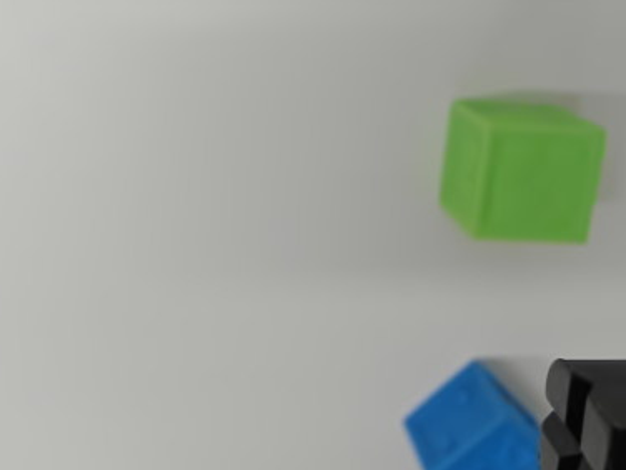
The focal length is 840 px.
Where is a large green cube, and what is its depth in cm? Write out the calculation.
Pixel: (523, 164)
Edge pixels: (445, 165), (597, 179)
Span in pixels = √((597 − 445)² + (179 − 165)²) = 153 px
Physical span ≈ 7.0 cm
Distance = focal length × physical span / span in pixels = 840 × 7.0 / 153 = 38.4 cm
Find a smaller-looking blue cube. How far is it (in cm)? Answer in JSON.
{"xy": [475, 439], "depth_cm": 41.6}
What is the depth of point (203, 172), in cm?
43.4
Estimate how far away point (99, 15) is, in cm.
41.5
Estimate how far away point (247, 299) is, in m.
0.45
